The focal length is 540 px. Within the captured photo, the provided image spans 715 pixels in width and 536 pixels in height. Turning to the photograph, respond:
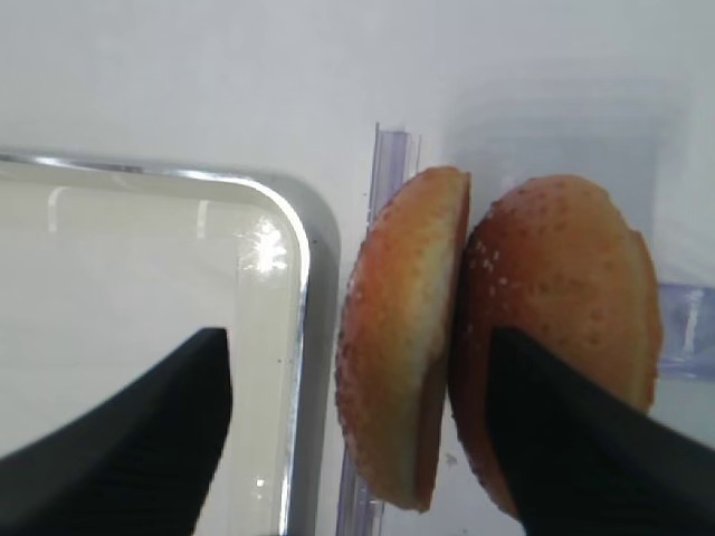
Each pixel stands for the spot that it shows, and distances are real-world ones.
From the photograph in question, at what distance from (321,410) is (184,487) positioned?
131 mm

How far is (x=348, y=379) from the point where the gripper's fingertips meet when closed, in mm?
5

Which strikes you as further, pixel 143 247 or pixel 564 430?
pixel 143 247

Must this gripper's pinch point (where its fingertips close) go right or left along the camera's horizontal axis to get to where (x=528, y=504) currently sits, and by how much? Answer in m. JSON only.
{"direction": "right", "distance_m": 0.031}

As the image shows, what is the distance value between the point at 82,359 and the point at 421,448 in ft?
0.547

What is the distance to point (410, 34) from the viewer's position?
0.206 meters

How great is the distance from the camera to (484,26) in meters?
0.203

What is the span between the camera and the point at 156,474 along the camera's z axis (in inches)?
3.21

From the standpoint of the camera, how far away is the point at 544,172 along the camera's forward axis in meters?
0.205

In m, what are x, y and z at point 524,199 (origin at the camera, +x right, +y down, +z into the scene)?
(0.043, -0.013, 0.143)

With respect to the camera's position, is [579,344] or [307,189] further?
[307,189]

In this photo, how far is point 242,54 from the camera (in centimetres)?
21.2

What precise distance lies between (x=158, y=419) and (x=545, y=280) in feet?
0.279

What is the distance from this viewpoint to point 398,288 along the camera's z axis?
0.382 feet

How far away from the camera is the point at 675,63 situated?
0.196 metres

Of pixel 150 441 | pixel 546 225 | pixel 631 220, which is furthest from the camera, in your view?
pixel 631 220

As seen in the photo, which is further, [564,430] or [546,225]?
[546,225]

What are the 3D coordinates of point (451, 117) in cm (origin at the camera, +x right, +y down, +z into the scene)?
(3.5, -5.0, 20.7)

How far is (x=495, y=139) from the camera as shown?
20.6 centimetres

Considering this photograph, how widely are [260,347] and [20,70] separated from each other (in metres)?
0.148

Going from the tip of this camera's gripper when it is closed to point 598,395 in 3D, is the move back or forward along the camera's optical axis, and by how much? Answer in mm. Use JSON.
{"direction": "back", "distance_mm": 34}

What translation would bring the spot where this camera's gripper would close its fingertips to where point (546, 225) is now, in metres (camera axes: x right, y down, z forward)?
(0.045, -0.031, 0.008)

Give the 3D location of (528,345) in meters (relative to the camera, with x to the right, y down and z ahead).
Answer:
(0.033, 0.019, 0.107)

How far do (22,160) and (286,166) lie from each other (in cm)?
9.4

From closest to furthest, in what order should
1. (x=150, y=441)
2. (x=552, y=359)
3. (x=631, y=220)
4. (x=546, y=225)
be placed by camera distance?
(x=150, y=441), (x=552, y=359), (x=546, y=225), (x=631, y=220)

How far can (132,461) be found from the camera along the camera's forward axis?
7.3 centimetres

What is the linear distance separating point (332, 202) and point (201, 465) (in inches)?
5.02
